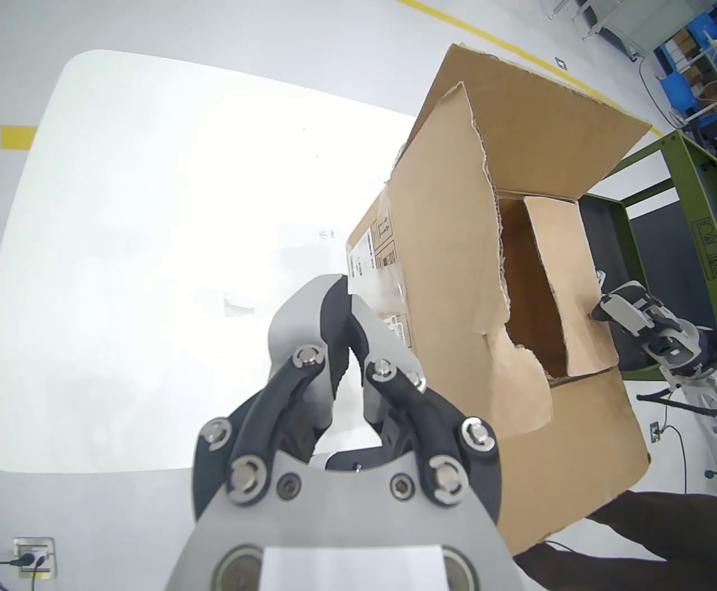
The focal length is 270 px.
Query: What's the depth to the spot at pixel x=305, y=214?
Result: Roughly 41.3 cm.
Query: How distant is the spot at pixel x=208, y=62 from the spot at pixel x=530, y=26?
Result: About 286.3 cm apart.
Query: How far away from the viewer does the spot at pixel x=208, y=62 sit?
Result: The spot at pixel x=208, y=62 sits about 107.3 cm away.
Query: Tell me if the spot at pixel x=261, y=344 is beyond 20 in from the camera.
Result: No.
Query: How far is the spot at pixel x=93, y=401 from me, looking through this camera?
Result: The depth is 28.5 cm.
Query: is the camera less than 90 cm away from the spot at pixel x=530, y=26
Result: No.
